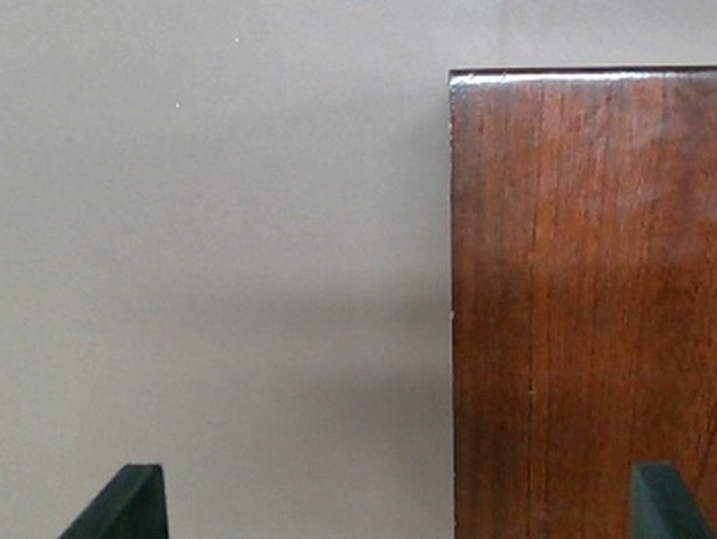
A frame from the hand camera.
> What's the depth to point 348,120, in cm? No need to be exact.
57 cm.
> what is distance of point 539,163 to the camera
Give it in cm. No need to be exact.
36 cm.
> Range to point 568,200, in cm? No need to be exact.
36 cm.
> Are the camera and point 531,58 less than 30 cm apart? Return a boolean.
False
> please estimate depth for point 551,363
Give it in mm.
373 mm.
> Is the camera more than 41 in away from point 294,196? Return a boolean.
False
